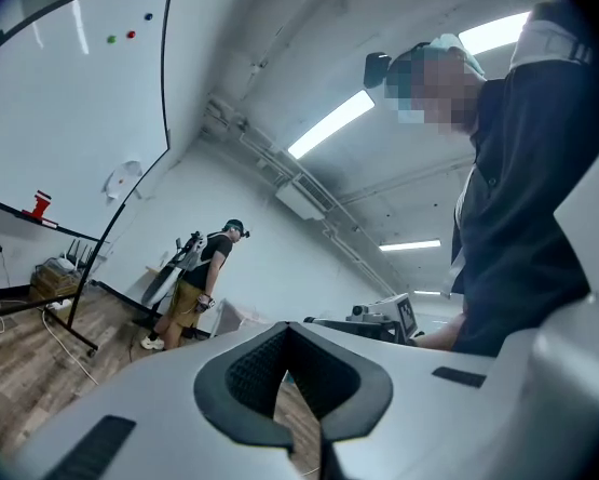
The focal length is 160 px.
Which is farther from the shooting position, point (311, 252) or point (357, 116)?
point (311, 252)

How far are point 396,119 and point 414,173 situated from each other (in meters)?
0.91

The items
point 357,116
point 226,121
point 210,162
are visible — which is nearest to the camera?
point 357,116

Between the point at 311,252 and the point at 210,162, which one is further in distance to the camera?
the point at 311,252

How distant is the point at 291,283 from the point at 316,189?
1890mm

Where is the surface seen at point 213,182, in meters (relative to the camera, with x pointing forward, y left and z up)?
(2.549, 1.510, 1.031)

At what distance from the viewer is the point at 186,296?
1295 millimetres

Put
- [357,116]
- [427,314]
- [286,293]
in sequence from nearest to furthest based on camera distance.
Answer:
[357,116] < [286,293] < [427,314]

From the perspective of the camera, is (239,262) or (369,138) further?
(239,262)

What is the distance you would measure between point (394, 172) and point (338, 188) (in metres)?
1.05

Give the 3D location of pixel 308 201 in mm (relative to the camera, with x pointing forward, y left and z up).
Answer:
(2904, -160, 694)

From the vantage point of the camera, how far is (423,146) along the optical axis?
1768 millimetres

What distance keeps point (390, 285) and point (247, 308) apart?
4.67 meters

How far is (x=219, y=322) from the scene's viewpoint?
2233mm

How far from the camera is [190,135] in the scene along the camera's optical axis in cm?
205.5

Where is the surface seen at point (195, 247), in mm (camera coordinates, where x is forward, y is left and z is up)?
(1343, 963, -66)

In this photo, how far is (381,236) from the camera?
12.743 feet

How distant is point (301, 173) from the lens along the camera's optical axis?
8.741 ft

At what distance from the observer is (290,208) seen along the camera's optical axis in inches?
129.35

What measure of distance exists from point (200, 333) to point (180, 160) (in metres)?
2.92

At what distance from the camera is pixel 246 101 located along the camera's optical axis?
1.80m

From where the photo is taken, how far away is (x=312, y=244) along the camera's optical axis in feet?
12.10

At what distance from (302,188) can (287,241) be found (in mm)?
1124
